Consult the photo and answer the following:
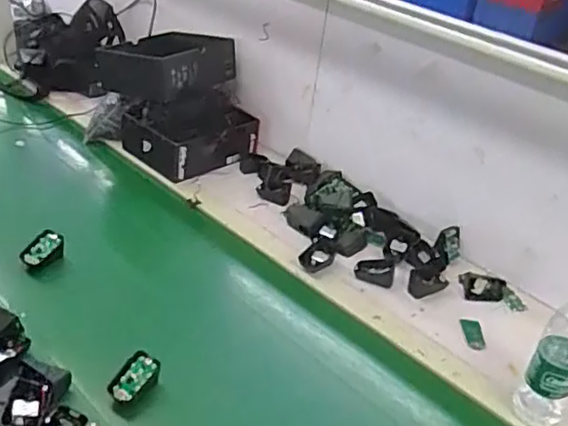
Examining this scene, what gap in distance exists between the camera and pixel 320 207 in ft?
3.969

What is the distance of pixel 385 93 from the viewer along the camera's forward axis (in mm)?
1204

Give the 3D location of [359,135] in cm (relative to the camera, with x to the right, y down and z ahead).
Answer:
(15.6, -16.1, 128.5)

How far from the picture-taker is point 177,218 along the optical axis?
1245 mm

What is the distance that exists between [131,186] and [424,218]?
629mm

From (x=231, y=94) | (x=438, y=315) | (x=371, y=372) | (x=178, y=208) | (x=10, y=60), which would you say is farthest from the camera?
(x=10, y=60)

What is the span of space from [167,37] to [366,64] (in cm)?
54.8

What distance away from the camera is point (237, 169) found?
53.43 inches

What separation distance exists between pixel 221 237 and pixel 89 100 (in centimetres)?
62.7

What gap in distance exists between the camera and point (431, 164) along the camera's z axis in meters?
1.193

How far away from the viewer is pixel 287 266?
3.541 feet

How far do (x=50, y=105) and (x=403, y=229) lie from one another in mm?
949

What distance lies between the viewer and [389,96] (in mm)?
1201

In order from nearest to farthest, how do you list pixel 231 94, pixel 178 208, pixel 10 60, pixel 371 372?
pixel 371 372, pixel 178 208, pixel 231 94, pixel 10 60

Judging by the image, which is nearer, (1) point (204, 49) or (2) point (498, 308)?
(2) point (498, 308)

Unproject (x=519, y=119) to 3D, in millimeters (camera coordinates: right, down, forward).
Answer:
(400, -159, 1054)

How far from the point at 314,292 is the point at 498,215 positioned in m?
0.363

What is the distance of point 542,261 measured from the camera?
109.2 centimetres

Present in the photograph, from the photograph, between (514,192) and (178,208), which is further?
(178,208)

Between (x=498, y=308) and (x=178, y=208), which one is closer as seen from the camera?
(x=498, y=308)

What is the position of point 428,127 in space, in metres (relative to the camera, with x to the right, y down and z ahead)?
(0.275, -0.163, 1.175)

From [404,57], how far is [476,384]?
0.591m

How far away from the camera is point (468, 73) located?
1.086m
